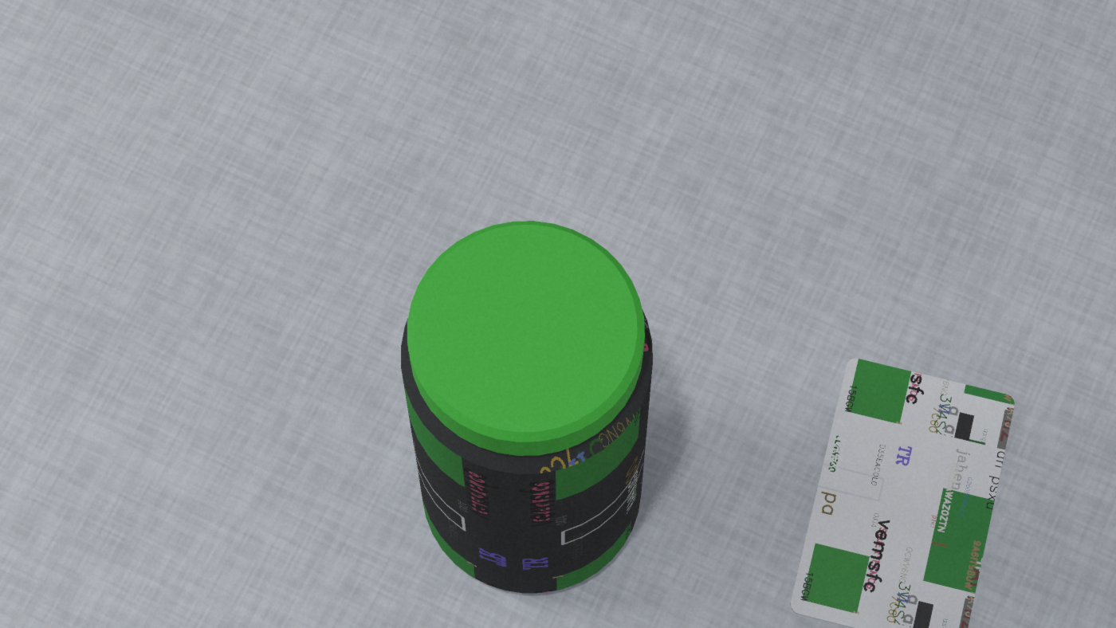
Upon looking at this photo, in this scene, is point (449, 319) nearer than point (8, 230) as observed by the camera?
Yes

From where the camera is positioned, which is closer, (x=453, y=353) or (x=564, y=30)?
(x=453, y=353)

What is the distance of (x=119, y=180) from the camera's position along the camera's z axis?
862 millimetres

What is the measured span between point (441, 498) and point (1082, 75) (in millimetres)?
274

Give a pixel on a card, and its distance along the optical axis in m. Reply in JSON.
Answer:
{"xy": [902, 500], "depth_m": 0.820}

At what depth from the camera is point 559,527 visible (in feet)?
2.445

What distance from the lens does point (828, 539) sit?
815 millimetres

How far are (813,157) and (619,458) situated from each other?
183 mm

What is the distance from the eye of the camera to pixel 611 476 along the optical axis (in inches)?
28.65

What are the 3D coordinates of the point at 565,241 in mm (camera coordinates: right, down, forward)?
(2, -19, 700)

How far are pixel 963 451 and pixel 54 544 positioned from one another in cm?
28.3

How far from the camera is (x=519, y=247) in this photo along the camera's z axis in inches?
27.52

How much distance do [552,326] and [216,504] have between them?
0.176 meters

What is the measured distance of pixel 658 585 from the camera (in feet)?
2.661

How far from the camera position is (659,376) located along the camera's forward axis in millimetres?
836

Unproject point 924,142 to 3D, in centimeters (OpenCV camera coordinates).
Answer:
(12.0, -5.6, 86.7)

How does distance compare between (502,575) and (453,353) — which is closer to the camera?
(453,353)

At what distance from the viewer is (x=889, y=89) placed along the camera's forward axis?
0.874 metres
